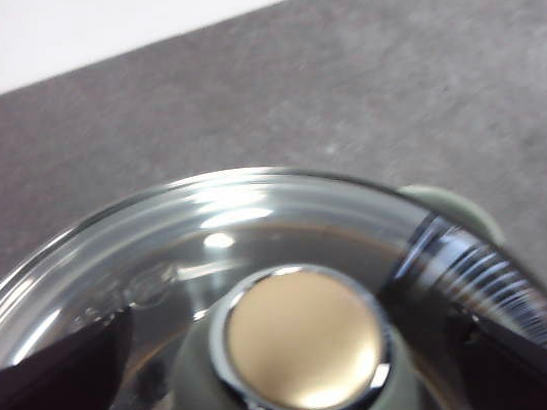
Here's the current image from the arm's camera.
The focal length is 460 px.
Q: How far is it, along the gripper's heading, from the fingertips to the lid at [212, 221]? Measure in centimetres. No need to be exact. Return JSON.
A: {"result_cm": 9}
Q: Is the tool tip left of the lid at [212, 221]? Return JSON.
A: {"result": false}
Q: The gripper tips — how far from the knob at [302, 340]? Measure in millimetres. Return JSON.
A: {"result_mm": 14}
